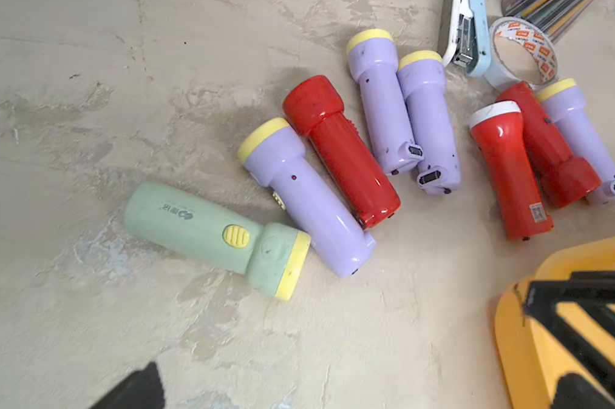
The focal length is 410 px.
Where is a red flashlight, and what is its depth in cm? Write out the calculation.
Pixel: (312, 106)
Edges: (299, 85), (383, 218)
Apparent span = √((383 - 299)² + (218 - 85)²) = 157 px
Actual span ≈ 11.9 cm
Depth = focal length · actual span / apparent span = 410 · 11.9 / 157 = 31.1 cm
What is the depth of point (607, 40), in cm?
52.6
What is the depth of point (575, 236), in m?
0.391
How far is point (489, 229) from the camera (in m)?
0.367
